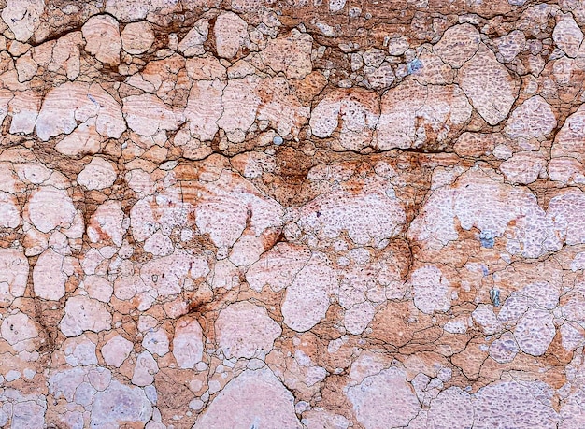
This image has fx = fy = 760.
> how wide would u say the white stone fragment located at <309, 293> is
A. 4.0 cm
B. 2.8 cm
B. 2.8 cm
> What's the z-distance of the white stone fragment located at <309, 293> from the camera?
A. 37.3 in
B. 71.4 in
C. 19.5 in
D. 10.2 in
C. 19.5 in
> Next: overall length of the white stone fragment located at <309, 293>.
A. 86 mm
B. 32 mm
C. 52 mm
C. 52 mm
